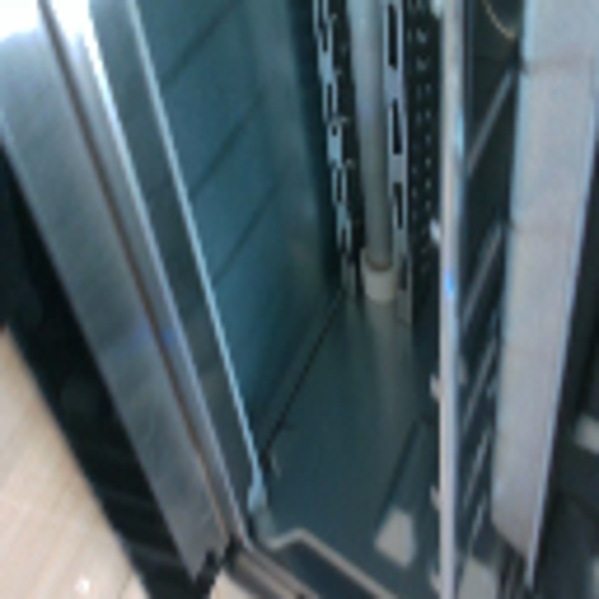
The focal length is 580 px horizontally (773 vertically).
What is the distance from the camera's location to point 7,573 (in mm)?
147
